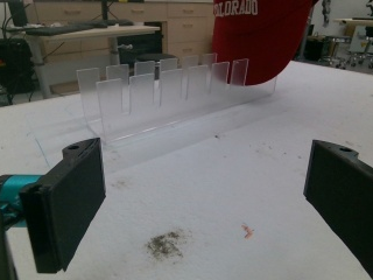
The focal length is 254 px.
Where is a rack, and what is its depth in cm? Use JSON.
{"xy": [166, 96], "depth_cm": 29.9}
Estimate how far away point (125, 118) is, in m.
0.278
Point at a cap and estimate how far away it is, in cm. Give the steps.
Position in the image: (261, 35)
Edge pixels: (212, 43), (298, 43)
Apparent size = 298 - 212 = 86 px
Real size: about 12.6 cm
Depth = focal length * real size / apparent size = 254 * 12.6 / 86 = 37.2 cm
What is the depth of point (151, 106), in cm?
29.2
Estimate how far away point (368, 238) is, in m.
0.067
